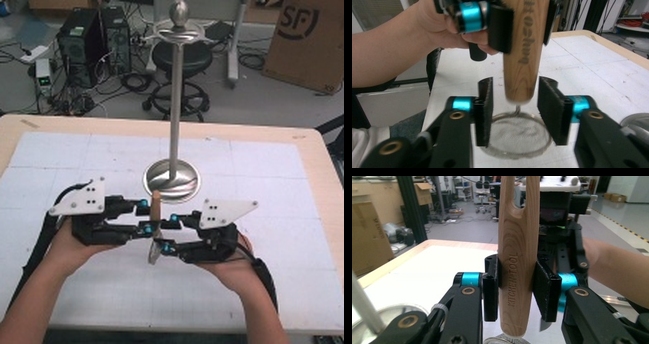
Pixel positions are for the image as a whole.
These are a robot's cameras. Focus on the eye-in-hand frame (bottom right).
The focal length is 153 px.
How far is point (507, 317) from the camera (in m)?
0.114
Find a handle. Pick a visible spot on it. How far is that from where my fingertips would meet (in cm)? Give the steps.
Where the fingertips would meet: pixel (513, 269), depth ≈ 11.4 cm
Handle: pixel (519, 263), depth ≈ 9.1 cm
Forward = object depth - fingertip depth = 9.1 - 11.4 = -2.3 cm
Right of the fingertips ≈ 0.1 cm
Down from the fingertips ≈ -0.6 cm
Total distance = √(forward² + right² + down²) = √((-2.3)² + 0.1² + (-0.6)²) = 2.4 cm
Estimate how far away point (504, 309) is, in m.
0.111
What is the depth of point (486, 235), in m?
2.520
